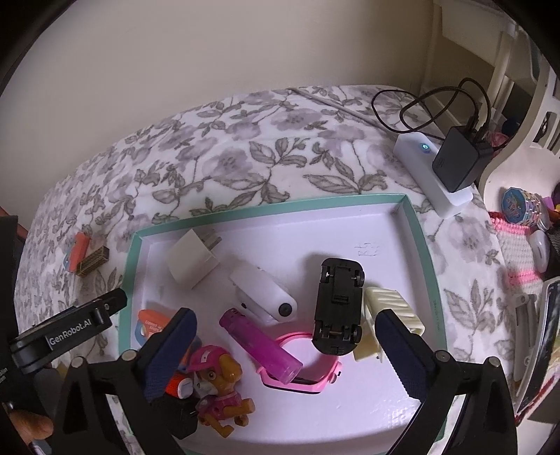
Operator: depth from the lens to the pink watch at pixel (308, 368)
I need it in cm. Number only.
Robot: 15.5
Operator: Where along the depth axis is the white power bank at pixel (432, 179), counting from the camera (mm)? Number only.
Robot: 187
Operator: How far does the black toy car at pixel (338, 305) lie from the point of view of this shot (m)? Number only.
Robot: 0.149
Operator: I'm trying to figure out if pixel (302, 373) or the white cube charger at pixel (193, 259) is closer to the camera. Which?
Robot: pixel (302, 373)
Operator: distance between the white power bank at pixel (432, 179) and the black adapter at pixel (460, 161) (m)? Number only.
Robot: 0.046
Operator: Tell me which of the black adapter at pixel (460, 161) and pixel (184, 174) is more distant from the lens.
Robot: pixel (184, 174)
